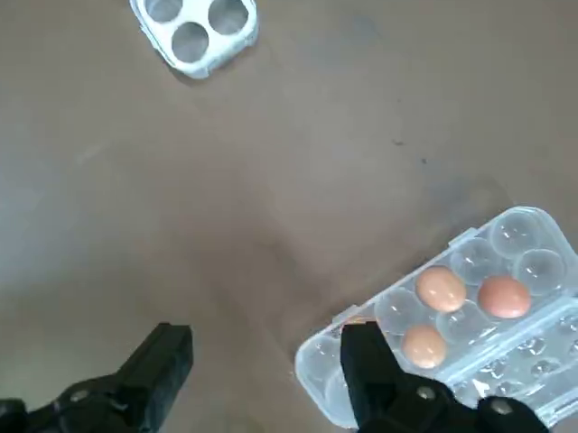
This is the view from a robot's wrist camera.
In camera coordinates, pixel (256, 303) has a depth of 40.0 cm.
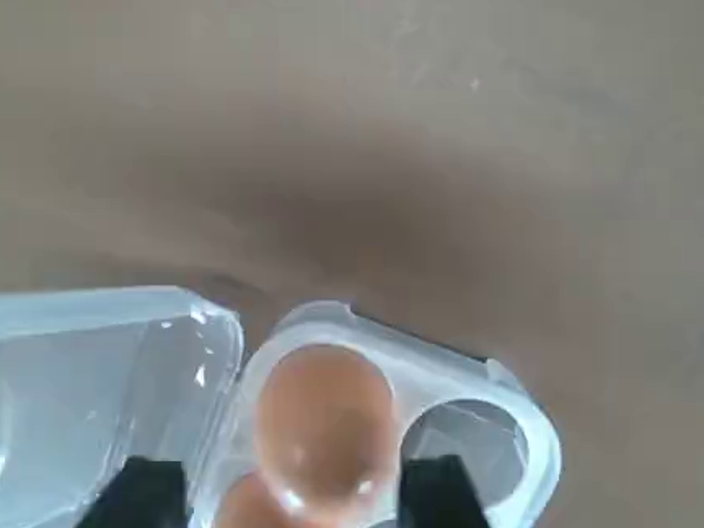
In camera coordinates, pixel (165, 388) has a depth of 19.2 cm.
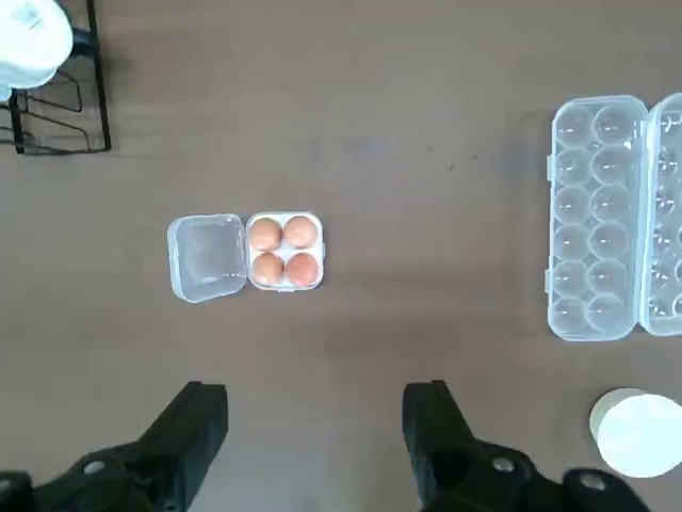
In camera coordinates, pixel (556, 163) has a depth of 51.4 cm.
